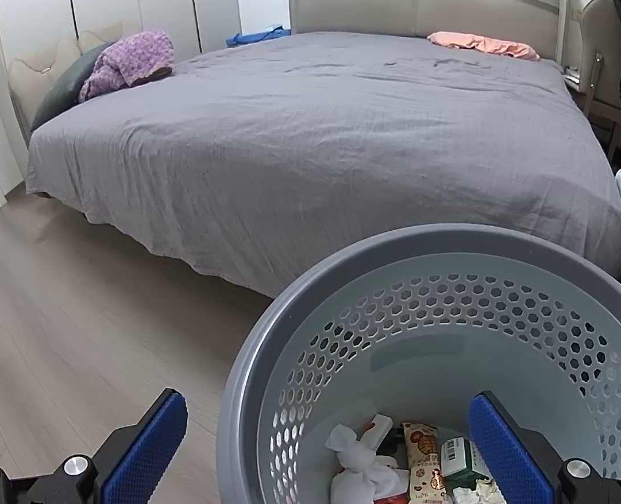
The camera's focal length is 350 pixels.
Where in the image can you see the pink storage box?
not in the image
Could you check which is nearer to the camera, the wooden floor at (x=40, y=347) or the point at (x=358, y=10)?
the wooden floor at (x=40, y=347)
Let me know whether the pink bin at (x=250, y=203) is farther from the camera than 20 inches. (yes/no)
not in frame
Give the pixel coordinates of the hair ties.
not in view
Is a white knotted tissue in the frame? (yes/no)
yes
